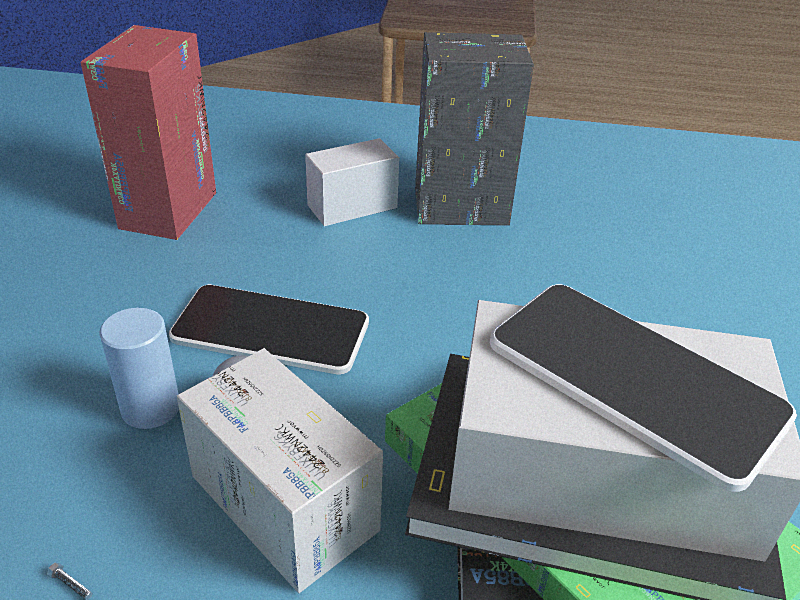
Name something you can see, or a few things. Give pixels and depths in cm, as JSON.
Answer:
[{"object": "box", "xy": [152, 129], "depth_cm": 67.9}]

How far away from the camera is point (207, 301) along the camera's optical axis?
67.0 centimetres

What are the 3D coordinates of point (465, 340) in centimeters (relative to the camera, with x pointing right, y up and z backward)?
(5.4, -3.3, -65.6)

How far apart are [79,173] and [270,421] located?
19.39 inches

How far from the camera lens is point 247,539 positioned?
503mm

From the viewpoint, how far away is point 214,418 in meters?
0.474

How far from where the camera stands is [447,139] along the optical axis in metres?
0.728

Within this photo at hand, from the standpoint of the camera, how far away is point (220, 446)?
466mm

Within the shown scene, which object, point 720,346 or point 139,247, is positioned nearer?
point 720,346

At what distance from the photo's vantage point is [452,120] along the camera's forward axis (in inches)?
28.18

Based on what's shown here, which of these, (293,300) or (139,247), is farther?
(139,247)

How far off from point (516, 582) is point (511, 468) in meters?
0.090

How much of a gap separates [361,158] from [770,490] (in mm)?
493

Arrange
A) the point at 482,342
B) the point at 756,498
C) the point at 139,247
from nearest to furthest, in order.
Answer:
1. the point at 756,498
2. the point at 482,342
3. the point at 139,247

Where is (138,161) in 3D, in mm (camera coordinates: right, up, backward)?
(-232, 123, -704)

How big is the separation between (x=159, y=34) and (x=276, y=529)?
46.7cm

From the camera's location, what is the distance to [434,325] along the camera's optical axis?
66.9cm

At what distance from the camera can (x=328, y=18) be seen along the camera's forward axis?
329.8cm
